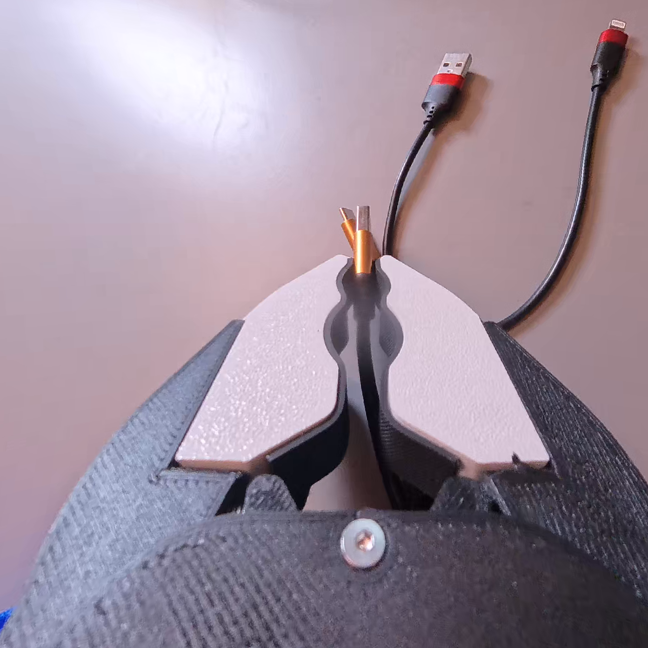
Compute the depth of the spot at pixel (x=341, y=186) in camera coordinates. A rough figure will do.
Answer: 16 centimetres
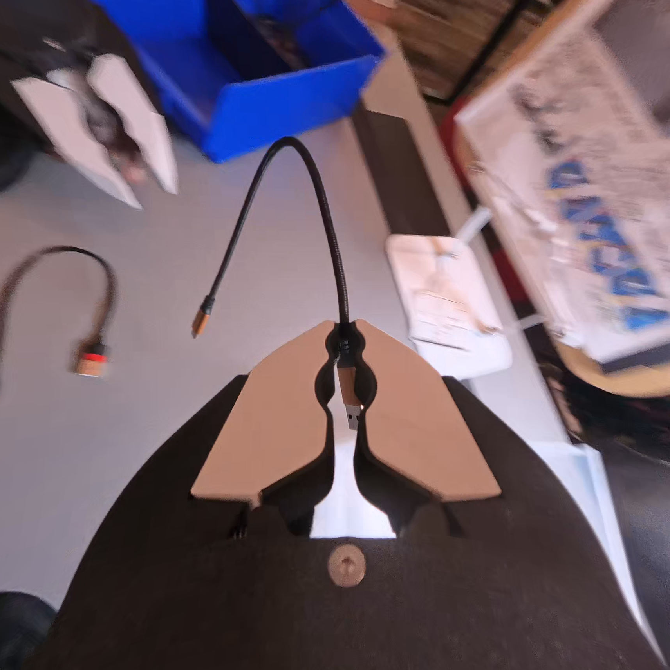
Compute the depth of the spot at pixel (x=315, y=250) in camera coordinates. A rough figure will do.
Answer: 41 centimetres
